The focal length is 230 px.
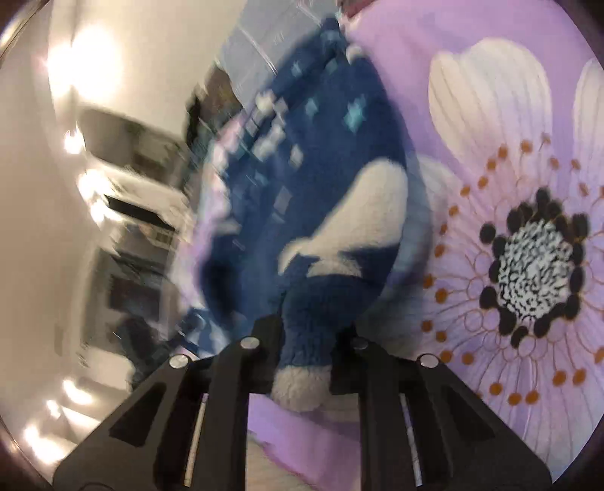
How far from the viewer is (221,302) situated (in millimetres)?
211

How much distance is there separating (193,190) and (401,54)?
1.215 metres

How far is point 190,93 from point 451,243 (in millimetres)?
1948

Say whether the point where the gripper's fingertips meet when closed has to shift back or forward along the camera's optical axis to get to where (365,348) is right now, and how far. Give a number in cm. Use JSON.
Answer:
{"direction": "back", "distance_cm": 5.0}

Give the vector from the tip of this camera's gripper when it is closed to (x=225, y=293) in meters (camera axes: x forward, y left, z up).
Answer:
(0.091, 0.080, -0.018)

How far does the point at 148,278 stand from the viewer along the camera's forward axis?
4.367 m

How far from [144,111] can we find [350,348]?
2358 mm

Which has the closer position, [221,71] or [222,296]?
[222,296]

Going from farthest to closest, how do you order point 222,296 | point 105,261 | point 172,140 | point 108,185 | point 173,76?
1. point 105,261
2. point 172,140
3. point 108,185
4. point 173,76
5. point 222,296

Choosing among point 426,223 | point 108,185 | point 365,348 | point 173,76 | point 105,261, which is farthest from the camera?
point 105,261

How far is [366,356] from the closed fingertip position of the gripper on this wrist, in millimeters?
59

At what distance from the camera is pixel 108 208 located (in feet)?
10.329

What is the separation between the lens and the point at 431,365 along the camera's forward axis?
0.064 meters

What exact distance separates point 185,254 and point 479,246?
2.952ft

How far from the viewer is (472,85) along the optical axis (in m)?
0.084

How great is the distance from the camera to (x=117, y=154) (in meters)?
2.677

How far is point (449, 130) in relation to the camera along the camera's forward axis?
0.329 feet

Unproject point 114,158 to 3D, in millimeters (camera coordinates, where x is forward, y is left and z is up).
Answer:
(2588, 2997, 1280)

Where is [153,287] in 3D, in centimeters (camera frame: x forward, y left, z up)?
(432.2, 334.8, -107.4)

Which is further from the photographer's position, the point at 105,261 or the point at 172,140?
the point at 105,261

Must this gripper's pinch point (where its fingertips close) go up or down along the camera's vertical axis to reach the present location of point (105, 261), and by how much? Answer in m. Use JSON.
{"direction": "down", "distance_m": 0.513}

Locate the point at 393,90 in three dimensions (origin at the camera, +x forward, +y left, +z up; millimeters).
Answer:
(130, -64, 106)

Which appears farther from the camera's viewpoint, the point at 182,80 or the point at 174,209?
the point at 174,209

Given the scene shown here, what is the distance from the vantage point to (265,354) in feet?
0.265

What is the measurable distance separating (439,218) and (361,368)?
8.2 centimetres

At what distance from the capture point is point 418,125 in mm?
116

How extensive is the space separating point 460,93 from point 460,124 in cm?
2.3
